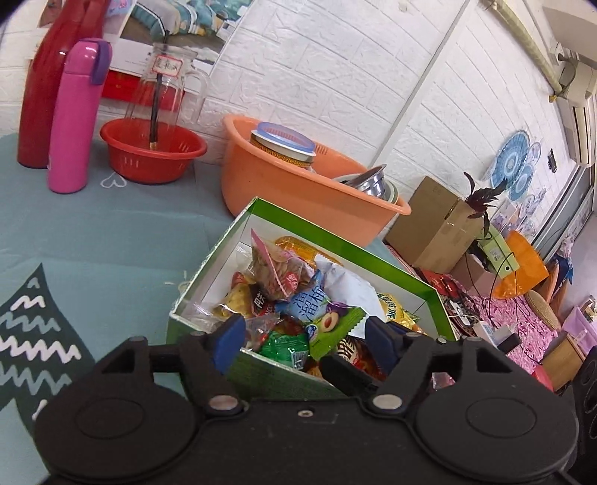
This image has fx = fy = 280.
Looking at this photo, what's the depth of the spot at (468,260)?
The spot at (468,260) appears at a camera distance of 83.4 centimeters.

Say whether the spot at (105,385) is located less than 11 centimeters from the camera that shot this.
Yes

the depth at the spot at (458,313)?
Looking through the camera, the spot at (458,313) is about 69.3 centimeters away.

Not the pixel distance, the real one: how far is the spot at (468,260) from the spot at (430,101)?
The Euclidean distance from the spot at (468,260) to the spot at (430,101) measures 53.8 centimeters.

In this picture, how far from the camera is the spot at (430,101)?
The distance from the camera to the spot at (430,101) is 58.1 centimeters.

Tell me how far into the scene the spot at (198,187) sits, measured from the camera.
The spot at (198,187) is at a depth of 40.7 centimeters.

